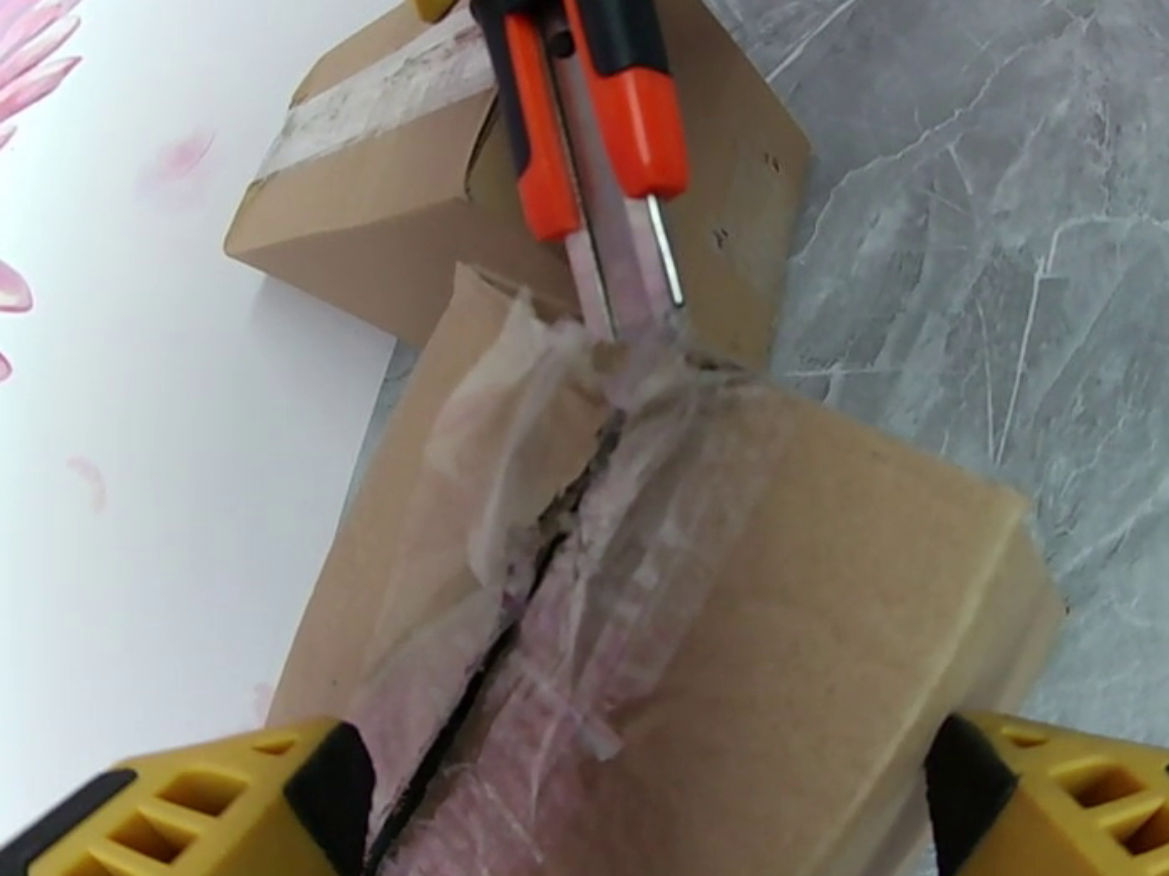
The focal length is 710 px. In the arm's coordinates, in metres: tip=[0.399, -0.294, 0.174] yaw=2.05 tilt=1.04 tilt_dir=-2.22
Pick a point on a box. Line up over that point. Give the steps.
Box: at (804, 610)
Going straight down, the gripper lands at: (675, 760)
Error right in the picture ≈ 0.020 m
Error up in the picture ≈ 0.020 m
Picture right, in the arm's axes = (cos(yaw), sin(yaw)) = (cos(2.05), sin(2.05)) = (-0.461, 0.887)
Picture up, in the arm's axes = (-sin(yaw), cos(yaw)) = (-0.887, -0.461)
Move = error right × picture right + error up × picture up = 0.020 × (-0.461, 0.887) + 0.020 × (-0.887, -0.461) = (-0.027, 0.009) m
New position = tip + move = (0.399, -0.294) + (-0.027, 0.009) = (0.372, -0.285) m
Distance to move = √((-0.027)² + 0.009²) = 0.028 m
Lined up already (within 0.02 m)? 0.028 ≥ 0.02, so no
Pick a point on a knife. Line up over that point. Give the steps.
Knife: at (593, 74)
Going straight down, the gripper lands at: (675, 760)
Error right in the picture ≈ 0.007 m (measured parallel to the ground, though from here the point appears left of the landing spot)
Error up in the picture ≈ 0.096 m
Picture right, in the arm's axes = (cos(yaw), sin(yaw)) = (cos(2.05), sin(2.05)) = (-0.461, 0.887)
Picture up, in the arm's axes = (-sin(yaw), cos(yaw)) = (-0.887, -0.461)
Move = error right × picture right + error up × picture up = 0.007 × (-0.461, 0.887) + 0.096 × (-0.887, -0.461) = (-0.088, -0.038) m
New position = tip + move = (0.399, -0.294) + (-0.088, -0.038) = (0.311, -0.332) m
Distance to move = √((-0.088)² + (-0.038)²) = 0.096 m
Lined up already (within 0.02 m)? 0.096 ≥ 0.02, so no
